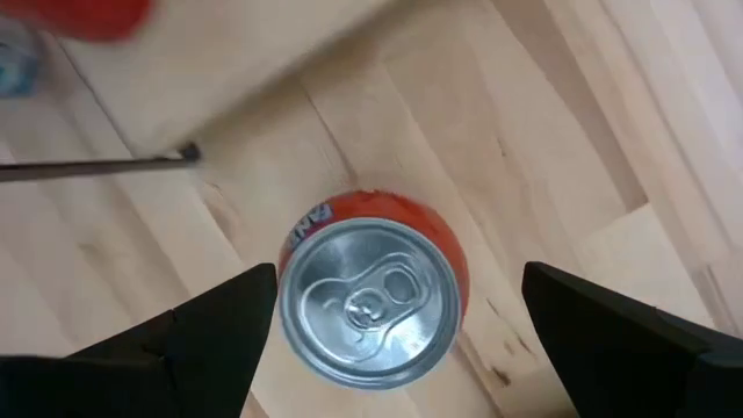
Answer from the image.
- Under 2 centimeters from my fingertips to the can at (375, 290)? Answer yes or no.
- yes
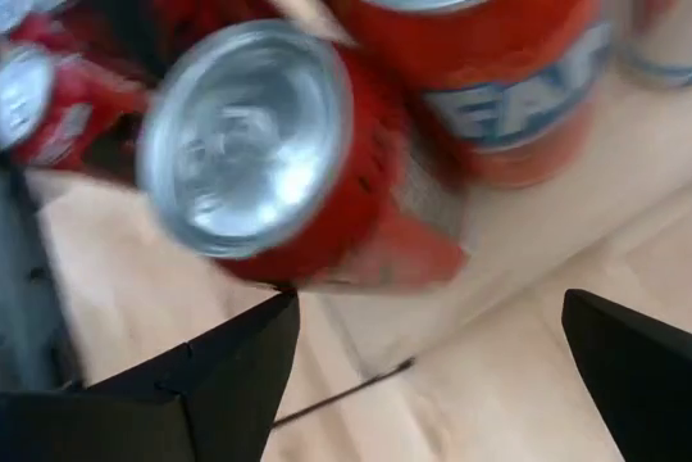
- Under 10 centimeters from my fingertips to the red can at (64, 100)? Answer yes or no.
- no
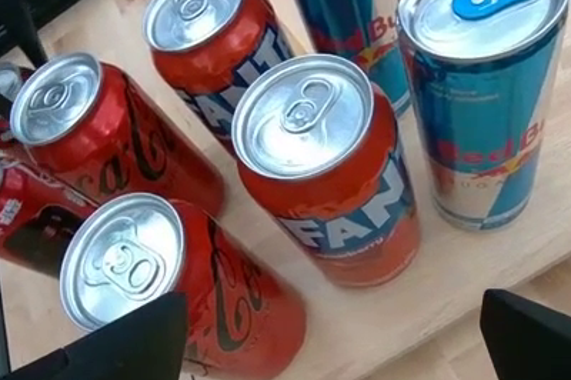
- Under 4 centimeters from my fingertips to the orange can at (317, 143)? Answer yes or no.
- no
